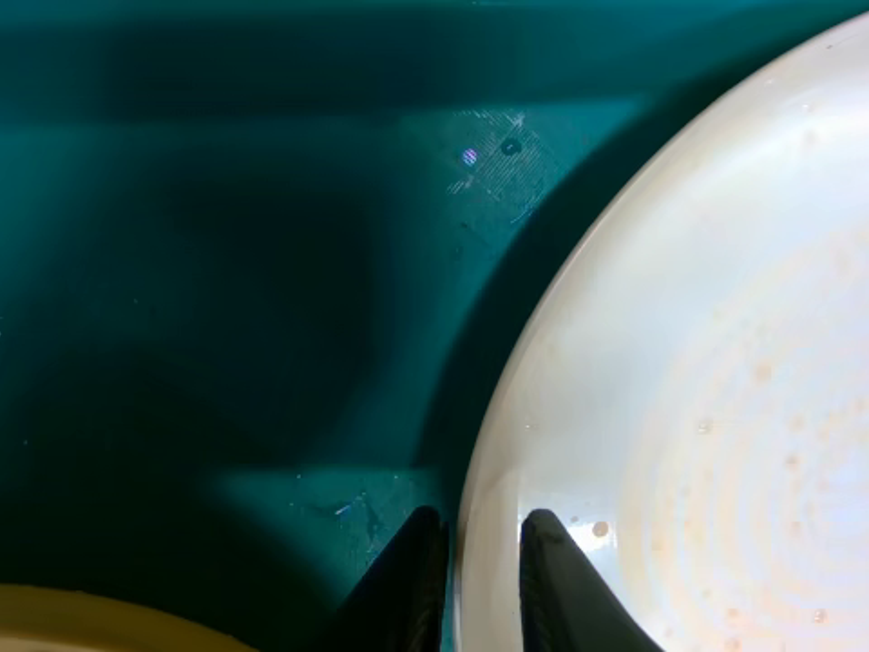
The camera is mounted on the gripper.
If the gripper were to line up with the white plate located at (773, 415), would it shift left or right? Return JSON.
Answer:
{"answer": "right"}
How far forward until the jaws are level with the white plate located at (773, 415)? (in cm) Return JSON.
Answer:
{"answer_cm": 2.4}
